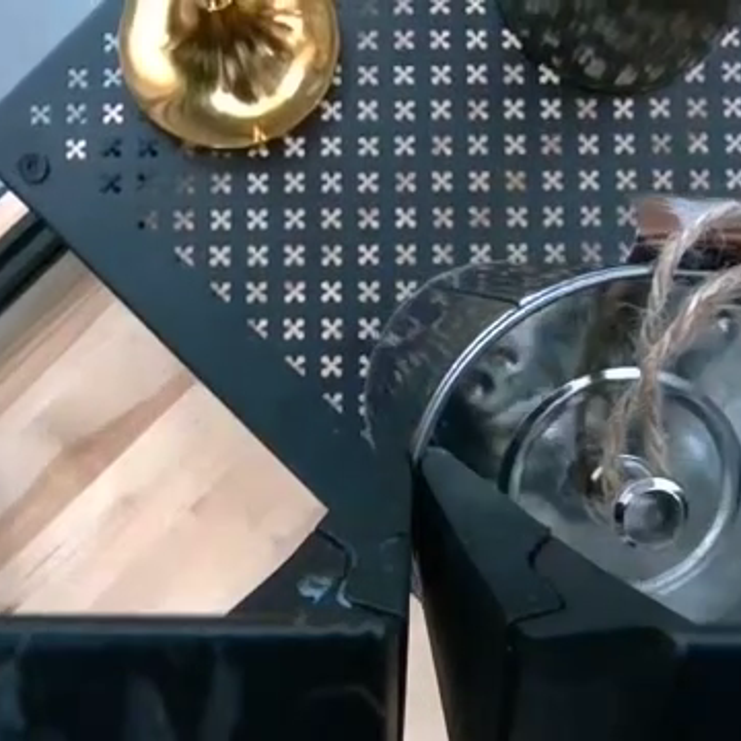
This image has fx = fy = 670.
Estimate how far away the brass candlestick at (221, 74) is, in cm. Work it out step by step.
Real size ~ 6.2 cm
Opposite edges: (124, 74), (332, 74)
Size in pixels = 332 - 124 = 208 px
Depth = focal length * real size / size in pixels = 670 * 6.2 / 208 = 20.0 cm
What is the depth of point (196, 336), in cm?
20.0
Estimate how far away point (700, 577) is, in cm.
12.1
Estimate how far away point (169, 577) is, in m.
0.334
